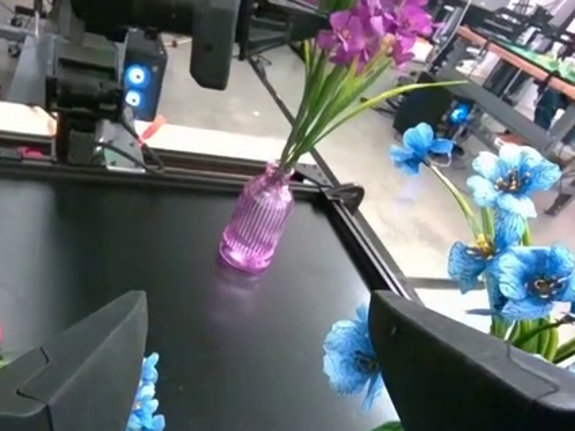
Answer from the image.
fingertips to the purple vase @ (257, 223), forward component along the gripper's axis only, in cm? Roughly is fine. Leave out the unit.
36
